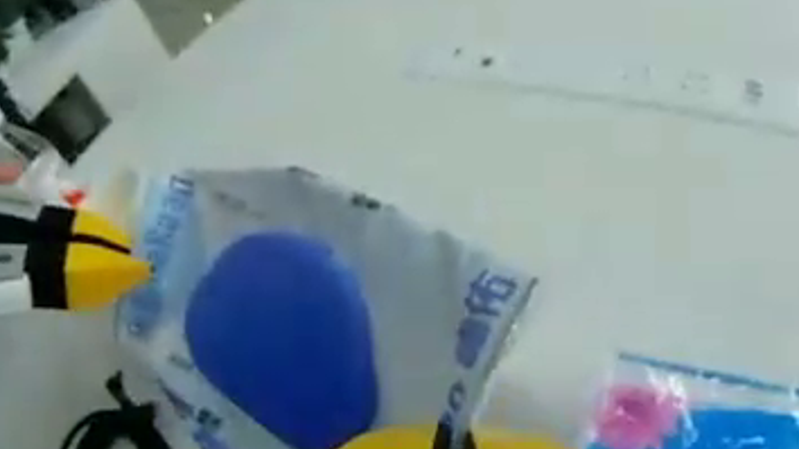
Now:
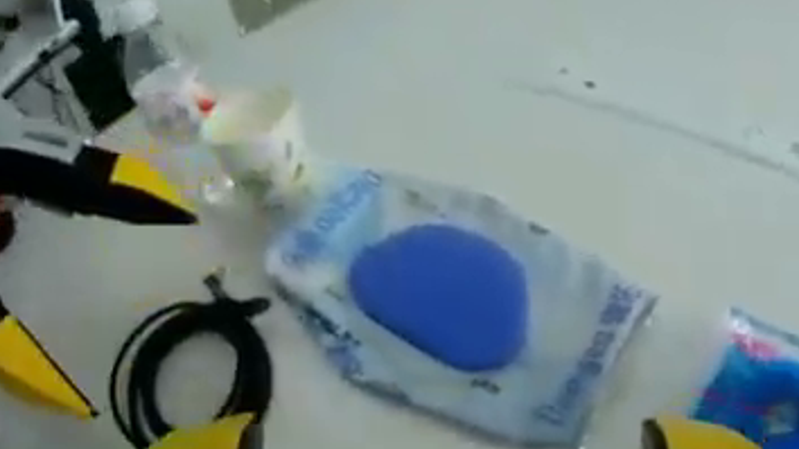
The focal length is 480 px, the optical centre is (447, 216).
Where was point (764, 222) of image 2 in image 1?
[716, 202]
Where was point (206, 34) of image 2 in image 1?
[133, 79]
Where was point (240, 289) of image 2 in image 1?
[138, 392]
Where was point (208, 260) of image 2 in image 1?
[107, 363]
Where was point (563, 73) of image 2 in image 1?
[458, 53]
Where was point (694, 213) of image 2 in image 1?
[621, 209]
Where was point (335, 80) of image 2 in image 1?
[221, 119]
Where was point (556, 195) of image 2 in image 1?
[447, 219]
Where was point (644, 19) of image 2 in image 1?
out of view
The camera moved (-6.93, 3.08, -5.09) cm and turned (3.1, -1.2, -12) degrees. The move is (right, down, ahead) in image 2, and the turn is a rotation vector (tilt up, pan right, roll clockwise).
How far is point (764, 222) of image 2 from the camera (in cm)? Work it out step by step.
In image 1: (716, 202)
Lens distortion: too large to triangulate
Depth: about 27.2 cm
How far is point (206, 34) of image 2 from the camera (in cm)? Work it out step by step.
In image 1: (133, 79)
Lens distortion: too large to triangulate
Depth: about 177.2 cm
